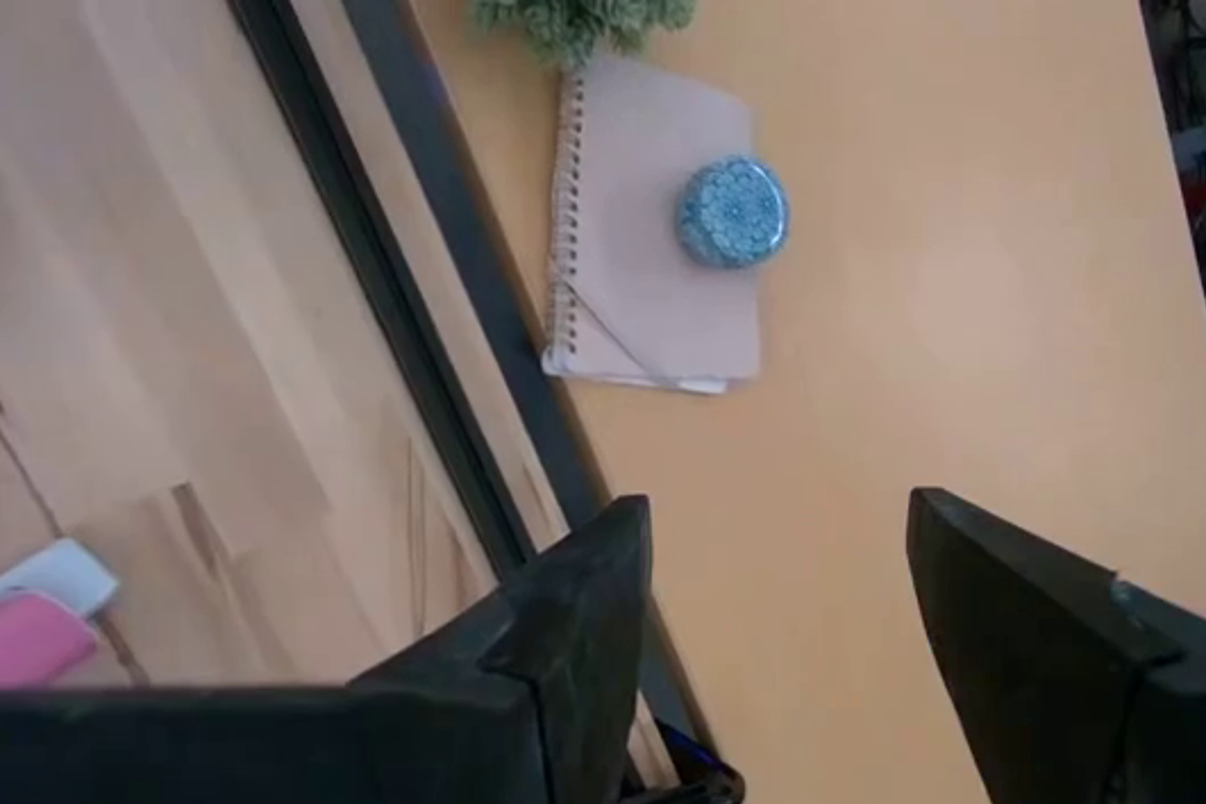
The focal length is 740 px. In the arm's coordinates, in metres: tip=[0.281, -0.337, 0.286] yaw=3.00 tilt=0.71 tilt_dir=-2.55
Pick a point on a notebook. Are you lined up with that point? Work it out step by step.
Notebook: at (655, 316)
Where the gripper would land if lowered vertically: (405, 493)
Offset right in the image ~ 0.129 m
Offset up in the image ~ 0.099 m
Image right, in the arm's axes = (cos(yaw), sin(yaw)) = (cos(3.00), sin(3.00)) = (-0.990, 0.141)
Image up, in the arm's axes = (-sin(yaw), cos(yaw)) = (-0.141, -0.990)
Move = offset right * image right + offset up * image up = 0.129 * (-0.990, 0.141) + 0.099 * (-0.141, -0.990) = (-0.142, -0.080) m
New position = tip + move = (0.281, -0.337) + (-0.142, -0.080) = (0.139, -0.417) m
Length of the move = sqrt((-0.142)**2 + (-0.080)**2) = 0.163 m
Lined up (within 0.02 m)? 0.163 >= 0.02, so no
